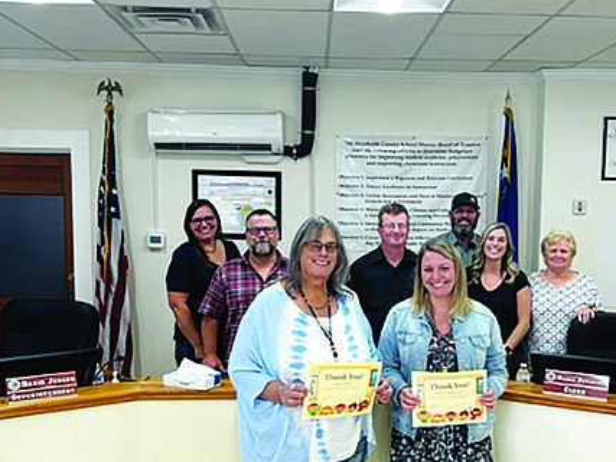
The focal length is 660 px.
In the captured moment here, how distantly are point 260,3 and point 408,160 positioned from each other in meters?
1.77

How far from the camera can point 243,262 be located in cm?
288

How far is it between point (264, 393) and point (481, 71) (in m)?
3.15

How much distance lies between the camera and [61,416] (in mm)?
2243

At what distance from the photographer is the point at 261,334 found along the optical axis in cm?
198

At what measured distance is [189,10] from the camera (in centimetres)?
325

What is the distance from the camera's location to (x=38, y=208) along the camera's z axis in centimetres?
466

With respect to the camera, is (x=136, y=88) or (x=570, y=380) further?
(x=136, y=88)

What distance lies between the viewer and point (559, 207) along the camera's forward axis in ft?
14.2

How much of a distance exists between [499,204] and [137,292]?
2531mm

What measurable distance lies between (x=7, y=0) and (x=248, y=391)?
2266 millimetres

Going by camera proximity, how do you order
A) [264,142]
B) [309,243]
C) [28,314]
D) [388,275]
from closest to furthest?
[309,243] < [388,275] < [28,314] < [264,142]

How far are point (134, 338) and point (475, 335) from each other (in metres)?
3.03

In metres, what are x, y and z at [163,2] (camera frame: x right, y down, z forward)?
(-0.64, -1.02, 3.09)

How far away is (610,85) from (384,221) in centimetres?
232

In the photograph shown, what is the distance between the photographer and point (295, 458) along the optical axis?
1937 millimetres

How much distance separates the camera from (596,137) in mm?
4338

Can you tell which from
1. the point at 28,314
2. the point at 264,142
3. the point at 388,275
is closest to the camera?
the point at 388,275

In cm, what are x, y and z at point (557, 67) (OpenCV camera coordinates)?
(160, -105, 422)

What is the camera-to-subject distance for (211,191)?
4488 millimetres

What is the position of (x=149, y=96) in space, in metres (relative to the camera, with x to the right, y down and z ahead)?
(-1.04, -0.88, 4.51)

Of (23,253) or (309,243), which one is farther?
(23,253)
